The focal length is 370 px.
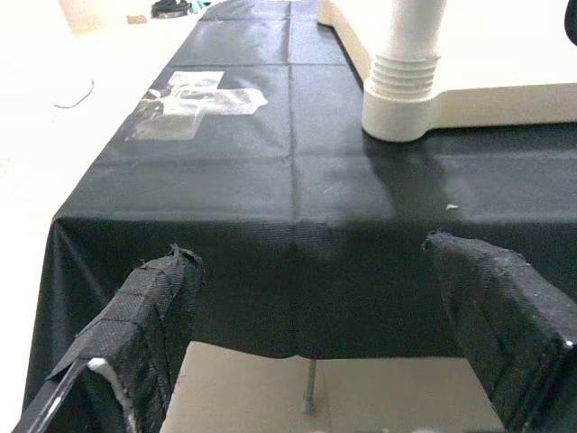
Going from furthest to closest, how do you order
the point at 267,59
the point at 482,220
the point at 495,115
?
the point at 267,59 → the point at 495,115 → the point at 482,220

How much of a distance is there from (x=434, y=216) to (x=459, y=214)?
0.64 inches

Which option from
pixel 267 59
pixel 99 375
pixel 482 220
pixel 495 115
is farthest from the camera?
pixel 267 59

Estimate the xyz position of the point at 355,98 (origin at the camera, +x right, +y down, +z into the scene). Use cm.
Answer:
(6.4, -11.7, 36.4)

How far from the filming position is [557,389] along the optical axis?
0.200 ft

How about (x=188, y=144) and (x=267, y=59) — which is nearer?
(x=188, y=144)

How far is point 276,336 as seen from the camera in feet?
0.91

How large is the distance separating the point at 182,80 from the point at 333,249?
29.4 centimetres

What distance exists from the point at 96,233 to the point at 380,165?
0.21m

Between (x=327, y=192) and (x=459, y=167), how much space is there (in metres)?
0.10

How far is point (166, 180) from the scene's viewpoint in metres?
0.28

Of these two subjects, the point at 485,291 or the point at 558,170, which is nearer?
the point at 485,291

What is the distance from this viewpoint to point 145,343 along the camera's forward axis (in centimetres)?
6.8

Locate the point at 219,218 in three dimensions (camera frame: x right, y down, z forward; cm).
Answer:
(-4.7, 0.2, 24.2)

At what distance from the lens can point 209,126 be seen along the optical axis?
337 millimetres

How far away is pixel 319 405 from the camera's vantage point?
781 mm

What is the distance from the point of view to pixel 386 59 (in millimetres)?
267

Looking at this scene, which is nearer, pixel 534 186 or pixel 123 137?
pixel 534 186

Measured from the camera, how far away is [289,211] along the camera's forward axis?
0.24m

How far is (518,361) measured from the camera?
0.07 meters

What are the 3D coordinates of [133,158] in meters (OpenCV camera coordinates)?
(-0.128, -0.047, 0.298)

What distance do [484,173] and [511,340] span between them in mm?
220

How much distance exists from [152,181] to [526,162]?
0.28m
